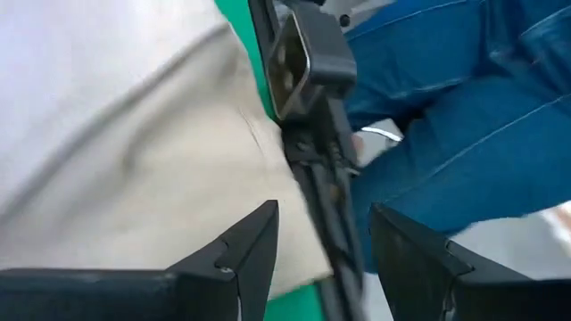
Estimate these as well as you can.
**Question:** Of the point at (514, 53) and the point at (326, 60), which has the smaller depth?
**Answer:** the point at (326, 60)

**Question:** Report the depth value at the point at (118, 37). No need to be exact.
**Answer:** 124 mm

**Question:** How far do you reckon the point at (118, 37) is from the point at (326, 60)? No need to be exact.
**Answer:** 92 mm

